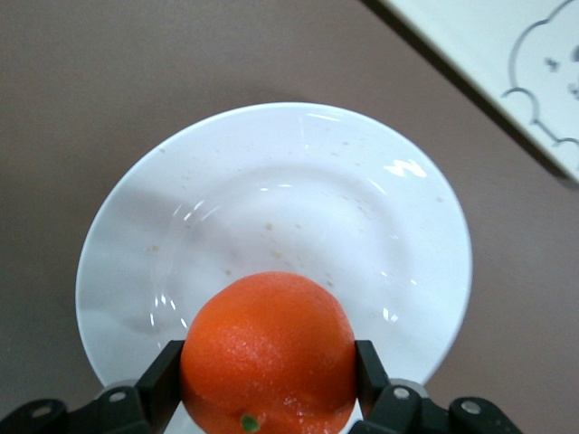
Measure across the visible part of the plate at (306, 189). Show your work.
True size ≈ 20.0 cm
Opposite edges: (84, 245), (469, 242)
Size in the image = √((469 - 84)² + (245 - 242)²) = 385 px
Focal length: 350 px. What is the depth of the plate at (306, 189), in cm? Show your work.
Depth = focal length · true size / size in the image = 350 · 20.0 / 385 = 18.2 cm
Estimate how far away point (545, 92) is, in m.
0.209
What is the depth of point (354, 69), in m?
0.200
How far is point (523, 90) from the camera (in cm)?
20.7
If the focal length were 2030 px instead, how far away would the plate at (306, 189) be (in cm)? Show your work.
Depth = focal length · true size / size in the image = 2030 · 20.0 / 385 = 105.5 cm
